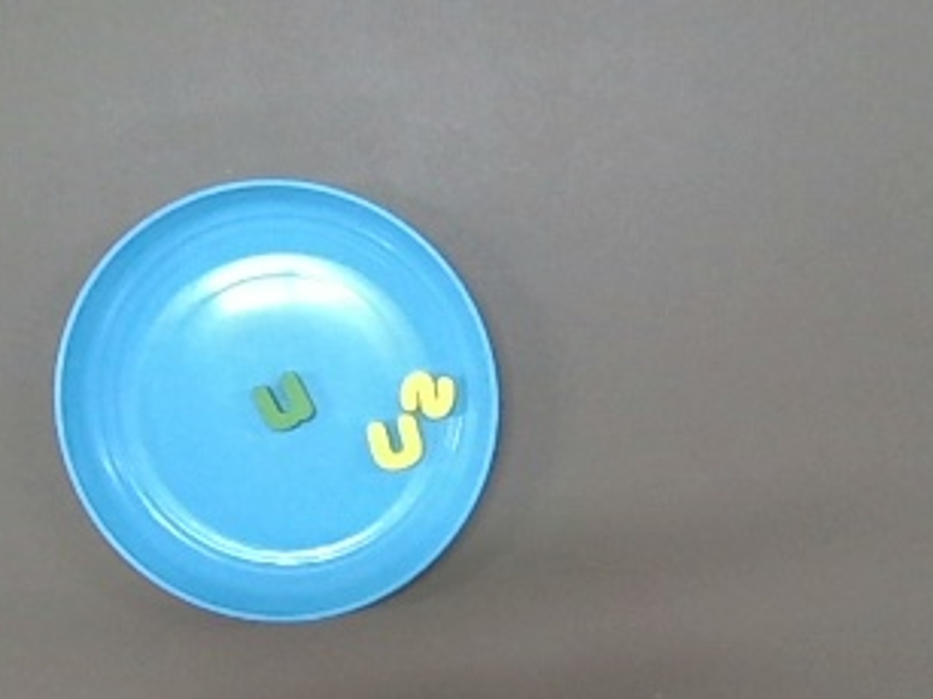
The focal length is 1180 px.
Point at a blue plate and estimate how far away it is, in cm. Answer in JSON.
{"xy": [153, 417], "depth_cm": 54.3}
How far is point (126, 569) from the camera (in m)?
0.561
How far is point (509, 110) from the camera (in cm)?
53.1
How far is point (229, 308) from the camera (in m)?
0.537
